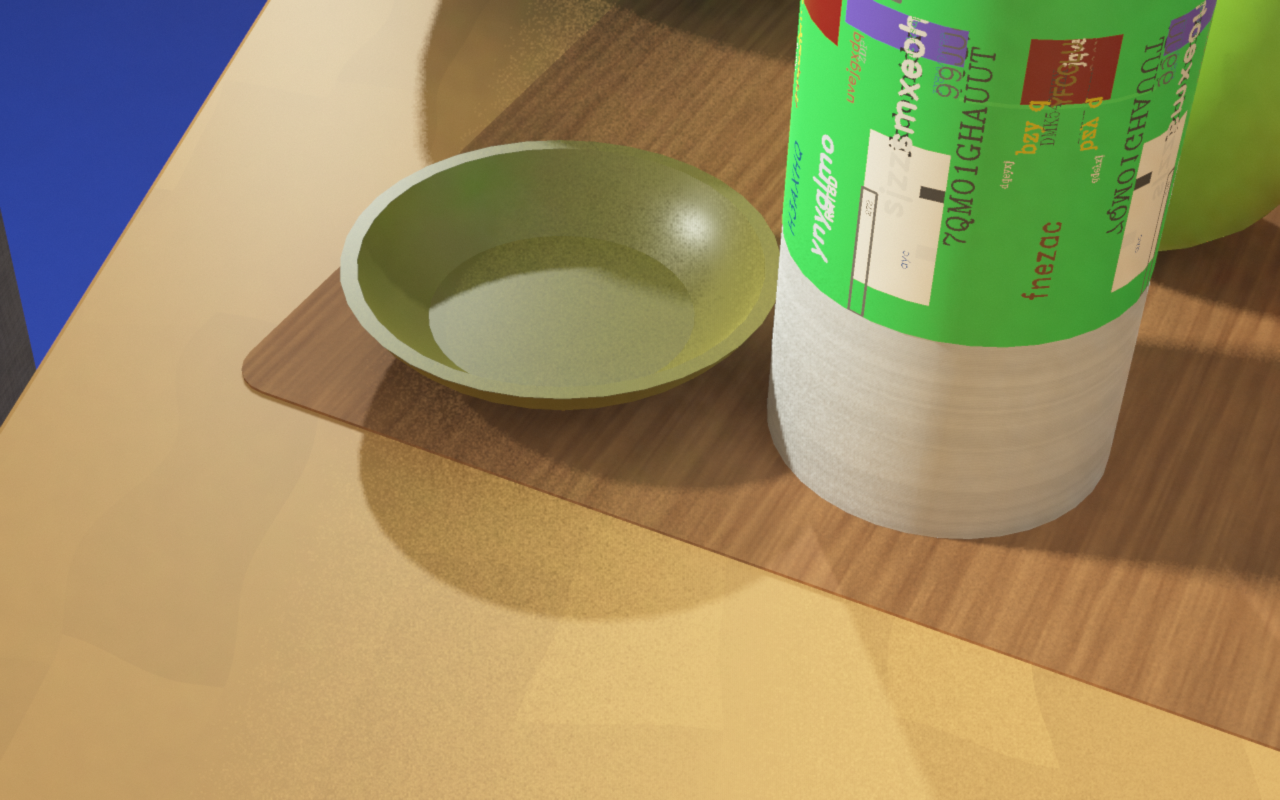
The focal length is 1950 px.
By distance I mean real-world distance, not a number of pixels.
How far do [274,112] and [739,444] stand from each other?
143 millimetres

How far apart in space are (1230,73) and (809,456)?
0.332 ft

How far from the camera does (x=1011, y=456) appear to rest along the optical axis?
310 mm

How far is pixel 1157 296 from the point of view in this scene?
374mm

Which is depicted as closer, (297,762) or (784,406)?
(297,762)

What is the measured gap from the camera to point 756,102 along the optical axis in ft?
1.396

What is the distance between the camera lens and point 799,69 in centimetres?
29.6

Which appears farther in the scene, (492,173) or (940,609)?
(492,173)

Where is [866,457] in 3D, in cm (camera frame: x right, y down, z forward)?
(3.7, 0.9, 31.6)

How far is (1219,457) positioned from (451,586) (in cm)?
13.5

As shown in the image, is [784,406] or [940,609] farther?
[784,406]

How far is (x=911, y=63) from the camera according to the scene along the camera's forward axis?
0.270 meters

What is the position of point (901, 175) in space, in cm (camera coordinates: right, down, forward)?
(3.8, -3.2, 28.1)

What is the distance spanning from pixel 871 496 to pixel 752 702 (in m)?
0.045

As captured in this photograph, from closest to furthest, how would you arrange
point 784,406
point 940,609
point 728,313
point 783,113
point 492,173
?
1. point 940,609
2. point 784,406
3. point 728,313
4. point 492,173
5. point 783,113

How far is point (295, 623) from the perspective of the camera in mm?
303

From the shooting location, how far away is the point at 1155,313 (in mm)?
370

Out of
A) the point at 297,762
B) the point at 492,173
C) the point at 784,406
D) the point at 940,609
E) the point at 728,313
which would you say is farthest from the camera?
the point at 492,173

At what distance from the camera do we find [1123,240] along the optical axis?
0.952ft

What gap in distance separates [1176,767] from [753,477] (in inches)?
3.35

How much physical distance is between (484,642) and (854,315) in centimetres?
7.6

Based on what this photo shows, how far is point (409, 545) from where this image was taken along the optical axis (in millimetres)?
317

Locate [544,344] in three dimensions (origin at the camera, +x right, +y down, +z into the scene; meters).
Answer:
(-0.017, -0.010, 0.351)
